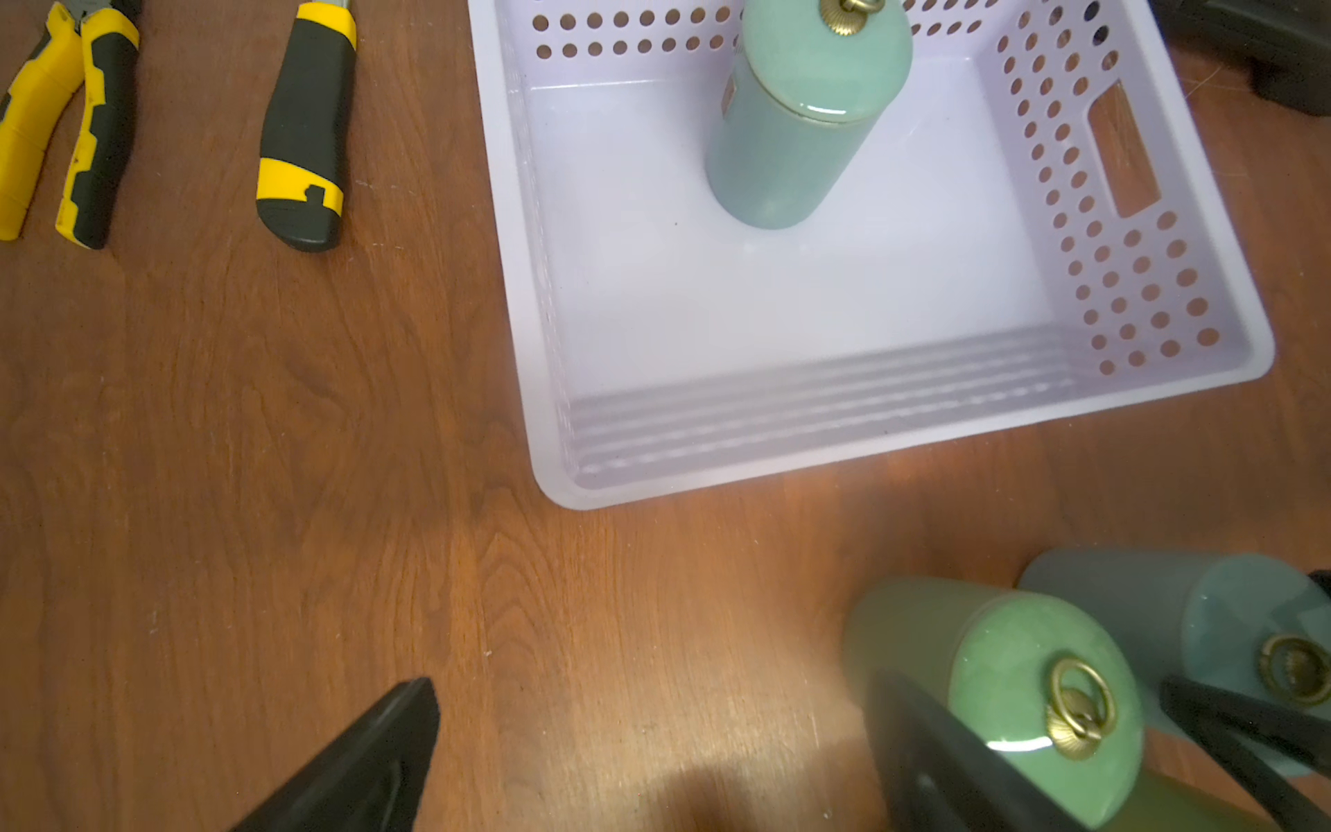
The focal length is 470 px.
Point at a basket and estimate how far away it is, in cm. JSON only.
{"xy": [1009, 279], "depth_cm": 29.7}
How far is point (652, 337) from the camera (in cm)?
26.7
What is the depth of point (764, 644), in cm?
24.9
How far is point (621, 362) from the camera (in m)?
0.26
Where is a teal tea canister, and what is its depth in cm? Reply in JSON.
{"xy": [820, 73], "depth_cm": 20.3}
